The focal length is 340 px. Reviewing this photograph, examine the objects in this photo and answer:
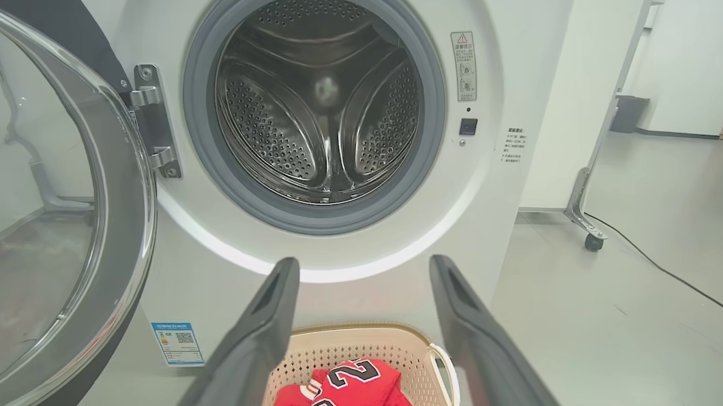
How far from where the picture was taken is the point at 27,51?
0.20 meters

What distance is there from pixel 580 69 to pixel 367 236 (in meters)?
0.86

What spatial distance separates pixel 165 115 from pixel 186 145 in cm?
4.2

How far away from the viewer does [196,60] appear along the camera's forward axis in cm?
37.0

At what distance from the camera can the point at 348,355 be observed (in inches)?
20.04

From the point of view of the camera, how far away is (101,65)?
0.29m

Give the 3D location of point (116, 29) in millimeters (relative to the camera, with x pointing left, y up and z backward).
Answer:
(252, 180, -334)

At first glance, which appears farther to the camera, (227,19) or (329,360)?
(329,360)

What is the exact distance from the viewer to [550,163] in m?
1.06

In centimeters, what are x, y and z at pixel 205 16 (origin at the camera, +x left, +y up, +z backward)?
(16.8, 20.2, -35.5)

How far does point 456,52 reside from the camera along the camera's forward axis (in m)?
0.34

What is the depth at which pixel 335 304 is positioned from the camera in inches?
18.89

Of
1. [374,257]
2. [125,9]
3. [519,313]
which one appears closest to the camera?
[125,9]

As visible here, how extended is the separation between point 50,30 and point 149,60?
0.13 meters

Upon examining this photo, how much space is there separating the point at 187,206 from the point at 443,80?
1.164 ft

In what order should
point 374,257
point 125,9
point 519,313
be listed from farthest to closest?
1. point 519,313
2. point 374,257
3. point 125,9

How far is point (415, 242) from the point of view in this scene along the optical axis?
44.8cm

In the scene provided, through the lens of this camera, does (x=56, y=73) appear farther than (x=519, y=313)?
No

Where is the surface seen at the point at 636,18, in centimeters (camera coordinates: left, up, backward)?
(-71.5, 48.2, -84.2)

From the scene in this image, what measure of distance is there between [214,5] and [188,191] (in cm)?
22.6

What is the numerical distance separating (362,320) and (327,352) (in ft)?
0.23

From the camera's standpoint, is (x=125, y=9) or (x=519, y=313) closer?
(x=125, y=9)

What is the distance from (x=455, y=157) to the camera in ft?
1.30
